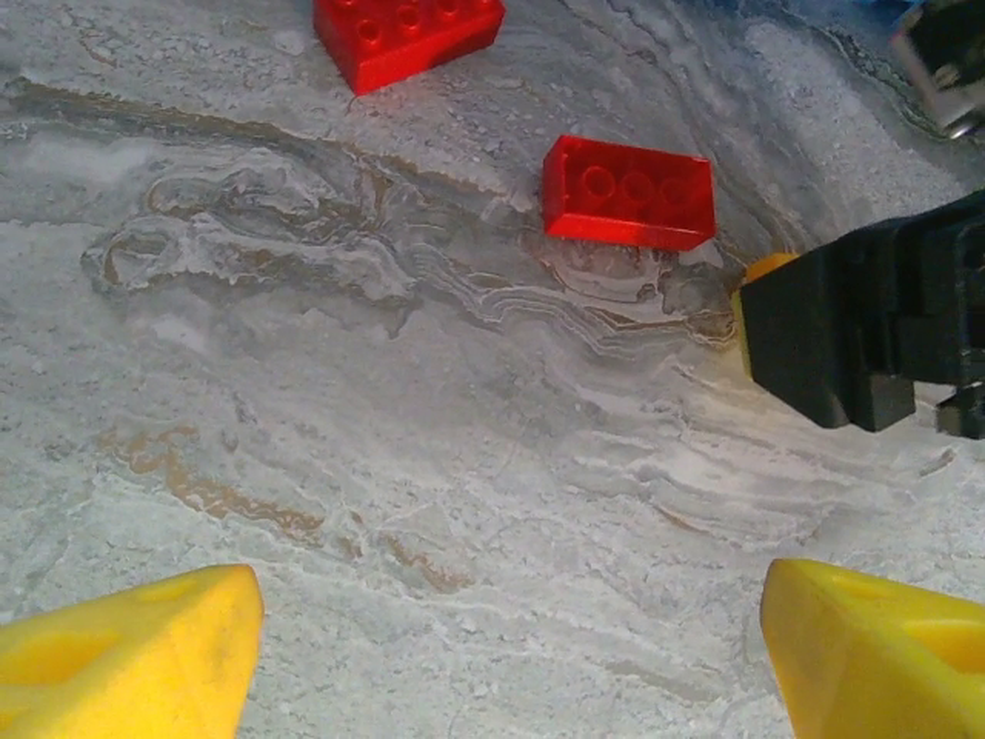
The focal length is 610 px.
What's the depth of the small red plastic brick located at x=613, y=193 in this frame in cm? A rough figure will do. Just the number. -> 22
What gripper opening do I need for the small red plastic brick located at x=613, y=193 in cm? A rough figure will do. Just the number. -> 4
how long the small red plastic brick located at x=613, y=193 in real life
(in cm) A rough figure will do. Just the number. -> 7
